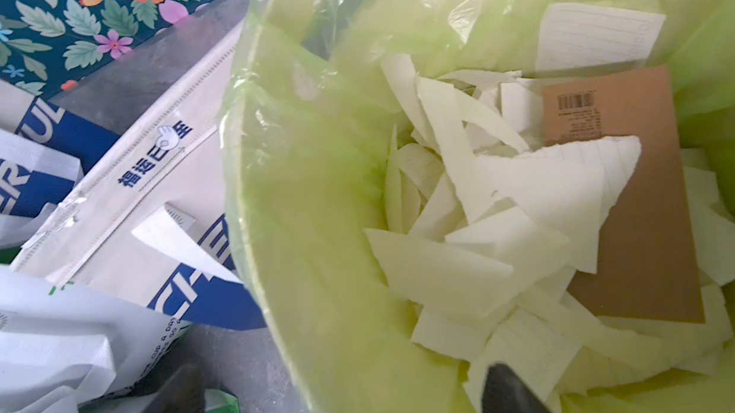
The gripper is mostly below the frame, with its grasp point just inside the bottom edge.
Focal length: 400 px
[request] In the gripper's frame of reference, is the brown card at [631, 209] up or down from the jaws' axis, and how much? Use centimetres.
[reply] 4.5 centimetres down
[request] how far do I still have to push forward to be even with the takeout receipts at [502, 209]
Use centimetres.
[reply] 15.8 centimetres
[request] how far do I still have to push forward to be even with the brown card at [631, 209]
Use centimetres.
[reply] 14.4 centimetres
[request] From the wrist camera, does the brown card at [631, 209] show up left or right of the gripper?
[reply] right
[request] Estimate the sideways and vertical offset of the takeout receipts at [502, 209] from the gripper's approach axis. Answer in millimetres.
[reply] 109 millimetres right, then 55 millimetres down
